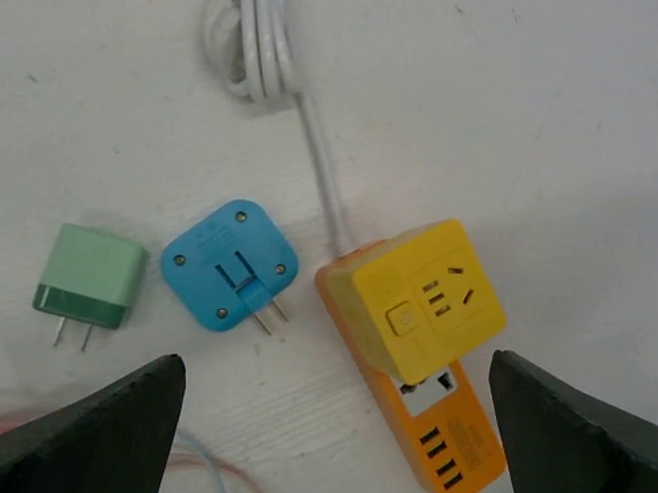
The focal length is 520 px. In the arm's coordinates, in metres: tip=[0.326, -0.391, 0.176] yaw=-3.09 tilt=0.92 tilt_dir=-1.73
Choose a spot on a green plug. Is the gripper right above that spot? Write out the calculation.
Green plug: at (95, 267)
Going straight down, the gripper lands at: (273, 331)
Gap right in the picture ≈ -0.089 m
Gap up in the picture ≈ 0.033 m
Picture right, in the arm's axes = (cos(yaw), sin(yaw)) = (cos(-3.09), sin(-3.09)) = (-0.999, -0.052)
Picture up, in the arm's axes = (-sin(yaw), cos(yaw)) = (0.052, -0.999)
Move = gap right × picture right + gap up × picture up = -0.089 × (-0.999, -0.052) + 0.033 × (0.052, -0.999) = (0.091, -0.028) m
New position = tip + move = (0.326, -0.391) + (0.091, -0.028) = (0.417, -0.419) m
Distance to move = √(0.091² + (-0.028)²) = 0.095 m
Lined up (within 0.02 m)? 0.095 ≥ 0.02, so no
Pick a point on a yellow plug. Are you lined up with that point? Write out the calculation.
Yellow plug: at (413, 297)
Going straight down, the gripper lands at: (273, 331)
Gap right in the picture ≈ 0.052 m
Gap up in the picture ≈ 0.019 m
Picture right, in the arm's axes = (cos(yaw), sin(yaw)) = (cos(-3.09), sin(-3.09)) = (-0.999, -0.052)
Picture up, in the arm's axes = (-sin(yaw), cos(yaw)) = (0.052, -0.999)
Move = gap right × picture right + gap up × picture up = 0.052 × (-0.999, -0.052) + 0.019 × (0.052, -0.999) = (-0.051, -0.022) m
New position = tip + move = (0.326, -0.391) + (-0.051, -0.022) = (0.275, -0.413) m
Distance to move = √((-0.051)² + (-0.022)²) = 0.056 m
Lined up (within 0.02 m)? 0.056 ≥ 0.02, so no
